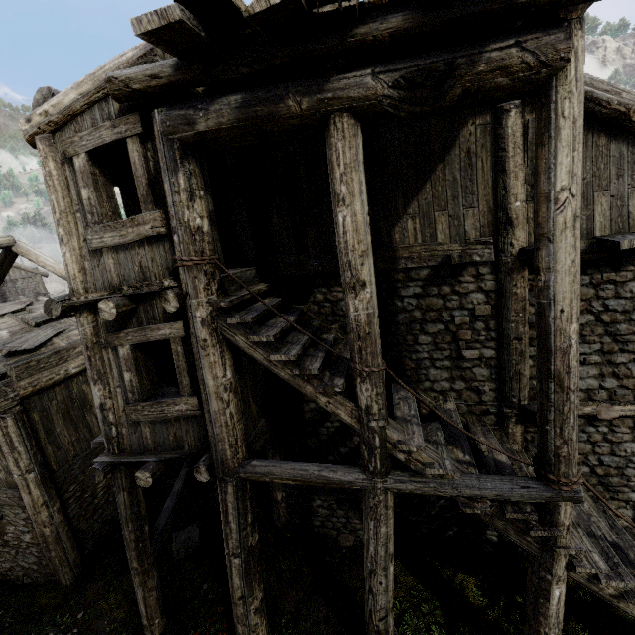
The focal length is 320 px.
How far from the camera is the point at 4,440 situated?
6.99 m

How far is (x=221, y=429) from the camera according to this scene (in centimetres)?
483

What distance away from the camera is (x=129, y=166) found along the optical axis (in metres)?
6.06

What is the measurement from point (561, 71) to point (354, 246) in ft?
8.48

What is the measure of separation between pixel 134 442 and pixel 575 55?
773cm

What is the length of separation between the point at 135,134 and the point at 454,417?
6716 millimetres

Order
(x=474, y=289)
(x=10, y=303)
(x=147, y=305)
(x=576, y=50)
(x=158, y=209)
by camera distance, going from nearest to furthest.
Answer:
(x=576, y=50) < (x=158, y=209) < (x=147, y=305) < (x=474, y=289) < (x=10, y=303)

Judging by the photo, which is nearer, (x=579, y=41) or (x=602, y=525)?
(x=579, y=41)

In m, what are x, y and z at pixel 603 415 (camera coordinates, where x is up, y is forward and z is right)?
(-1.75, 5.69, 5.13)

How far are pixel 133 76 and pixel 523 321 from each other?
679 cm

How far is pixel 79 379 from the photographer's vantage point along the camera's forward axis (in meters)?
8.86

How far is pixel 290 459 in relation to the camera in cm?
740

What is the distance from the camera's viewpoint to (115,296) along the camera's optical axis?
472 cm

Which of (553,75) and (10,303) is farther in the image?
(10,303)

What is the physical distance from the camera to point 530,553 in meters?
4.56

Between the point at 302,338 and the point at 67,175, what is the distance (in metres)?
4.24

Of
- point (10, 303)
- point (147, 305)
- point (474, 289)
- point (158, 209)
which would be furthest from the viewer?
point (10, 303)

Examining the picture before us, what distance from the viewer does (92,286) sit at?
501 centimetres

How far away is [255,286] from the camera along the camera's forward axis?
18.6 ft

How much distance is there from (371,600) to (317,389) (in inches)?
141

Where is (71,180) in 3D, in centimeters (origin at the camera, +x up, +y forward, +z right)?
(204, 471, -364)

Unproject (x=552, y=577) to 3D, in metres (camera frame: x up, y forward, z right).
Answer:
(-3.52, 4.29, 3.17)

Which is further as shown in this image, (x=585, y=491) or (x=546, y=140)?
(x=585, y=491)
